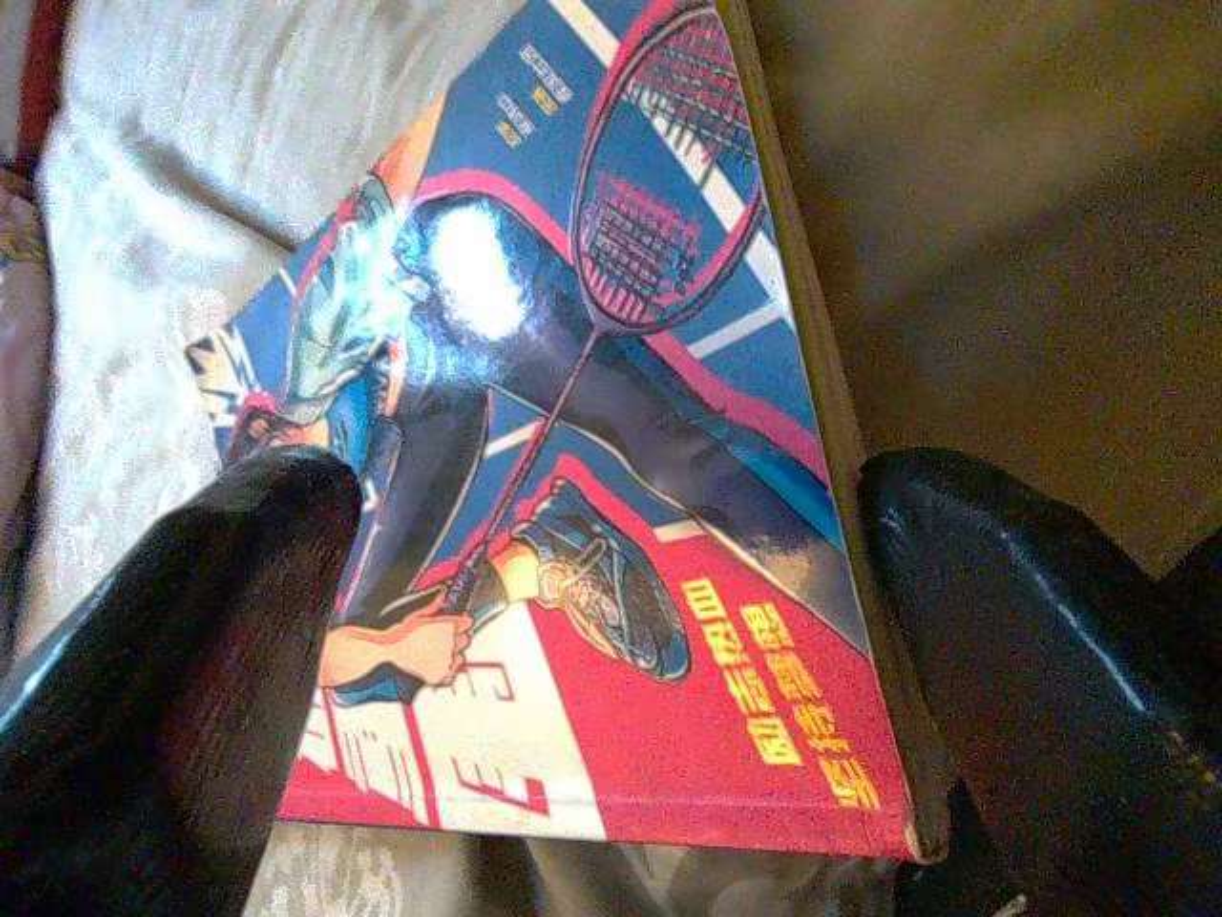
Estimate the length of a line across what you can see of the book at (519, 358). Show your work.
Actual size ≈ 14.4 cm
Endpoints: (462, 75), (618, 839)
Size in the image = √((618 - 462)² + (839 - 75)²) = 780 px
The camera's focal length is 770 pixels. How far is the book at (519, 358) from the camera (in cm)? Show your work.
Distance = focal length · actual size / size in the image = 770 · 14.4 / 780 = 14.2 cm
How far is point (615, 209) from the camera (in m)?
0.13
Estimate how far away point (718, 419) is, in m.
0.11
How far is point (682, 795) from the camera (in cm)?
12.4
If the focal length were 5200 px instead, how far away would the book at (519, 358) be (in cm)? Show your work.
Distance = focal length · actual size / size in the image = 5200 · 14.4 / 780 = 96.0 cm
